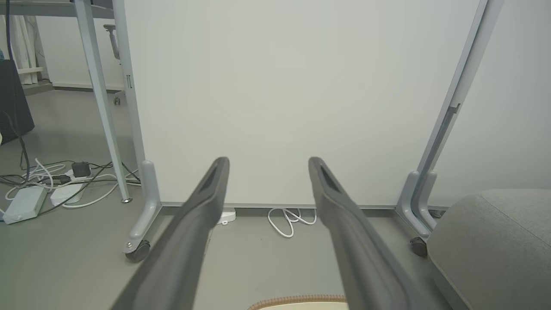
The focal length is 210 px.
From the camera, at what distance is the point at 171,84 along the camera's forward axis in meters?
0.594

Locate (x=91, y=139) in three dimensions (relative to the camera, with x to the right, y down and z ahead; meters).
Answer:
(-1.205, -0.054, 1.331)

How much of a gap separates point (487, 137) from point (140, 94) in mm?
1193

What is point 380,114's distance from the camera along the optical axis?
0.680 meters

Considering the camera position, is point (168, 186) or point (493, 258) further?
point (168, 186)

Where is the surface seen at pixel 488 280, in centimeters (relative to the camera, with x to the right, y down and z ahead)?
(45.2, 28.1, 41.4)

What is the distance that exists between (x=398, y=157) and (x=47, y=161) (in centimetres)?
169.5

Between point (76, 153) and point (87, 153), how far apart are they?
0.179ft

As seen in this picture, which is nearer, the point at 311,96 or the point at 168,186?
the point at 311,96

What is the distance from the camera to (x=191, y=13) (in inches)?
20.81

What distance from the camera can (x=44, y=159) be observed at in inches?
42.75

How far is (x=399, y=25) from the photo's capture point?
57.3 cm

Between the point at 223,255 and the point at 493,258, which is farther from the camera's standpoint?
the point at 223,255

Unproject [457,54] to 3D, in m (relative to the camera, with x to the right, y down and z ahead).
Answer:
(0.556, -0.286, 0.618)

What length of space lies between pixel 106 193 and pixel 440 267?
122.7cm

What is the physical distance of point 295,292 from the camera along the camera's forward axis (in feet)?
1.894

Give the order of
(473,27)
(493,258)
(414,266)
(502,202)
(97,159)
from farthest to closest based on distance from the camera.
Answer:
(97,159)
(414,266)
(473,27)
(502,202)
(493,258)

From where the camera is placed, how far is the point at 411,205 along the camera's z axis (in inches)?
33.50

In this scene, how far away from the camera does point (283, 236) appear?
75.7 cm

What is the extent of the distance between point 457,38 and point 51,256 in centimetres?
139.0

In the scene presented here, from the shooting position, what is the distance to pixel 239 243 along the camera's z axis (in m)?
0.714

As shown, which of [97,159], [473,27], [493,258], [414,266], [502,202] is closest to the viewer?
[493,258]

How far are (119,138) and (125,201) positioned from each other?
789 mm
